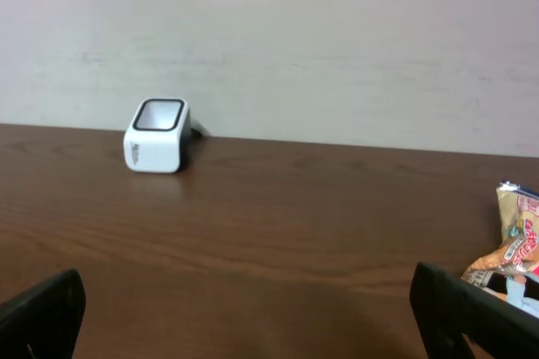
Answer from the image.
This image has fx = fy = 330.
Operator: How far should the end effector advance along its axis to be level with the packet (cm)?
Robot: ~14.5 cm
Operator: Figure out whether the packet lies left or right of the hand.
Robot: right
